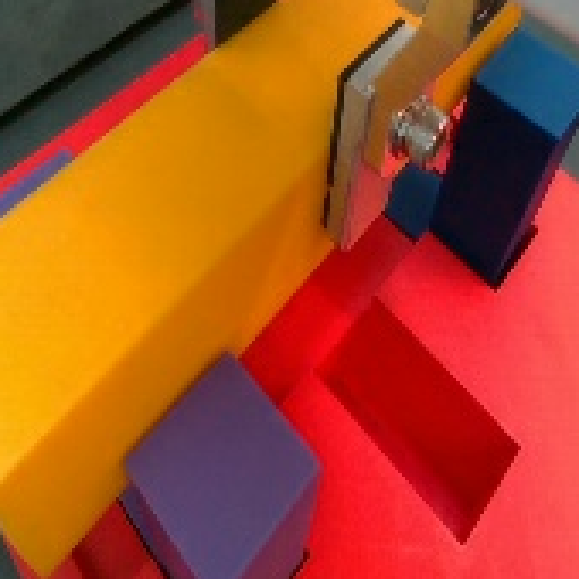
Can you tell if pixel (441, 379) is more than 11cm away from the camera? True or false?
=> True.
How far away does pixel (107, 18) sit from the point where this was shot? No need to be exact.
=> Approximately 0.33m.
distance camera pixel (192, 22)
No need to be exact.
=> Approximately 0.36m.
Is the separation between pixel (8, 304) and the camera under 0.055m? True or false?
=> False.
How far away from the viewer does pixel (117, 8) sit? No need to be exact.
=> Approximately 0.33m.
